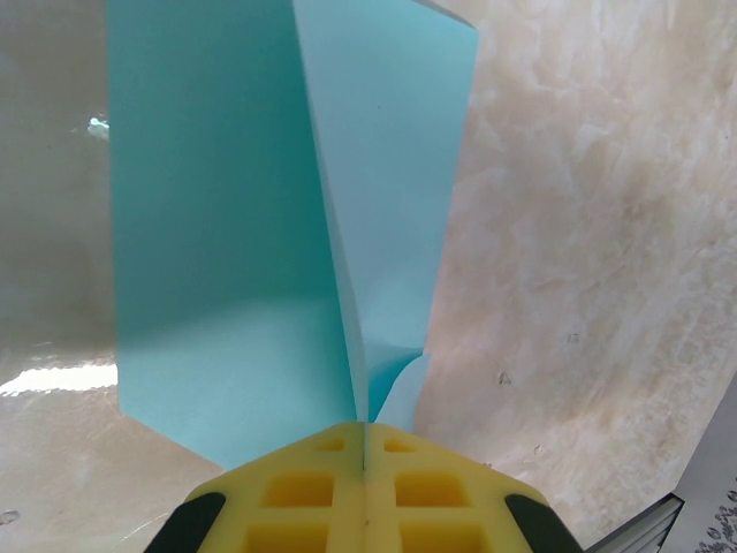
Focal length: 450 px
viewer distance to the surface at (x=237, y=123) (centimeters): 9.5
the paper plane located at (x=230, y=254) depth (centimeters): 10.5
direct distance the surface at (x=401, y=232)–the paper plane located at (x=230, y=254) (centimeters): 5.2
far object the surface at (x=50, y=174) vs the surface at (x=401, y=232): surface at (x=401, y=232)
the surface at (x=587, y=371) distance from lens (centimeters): 25.9
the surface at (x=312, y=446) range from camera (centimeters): 7.9
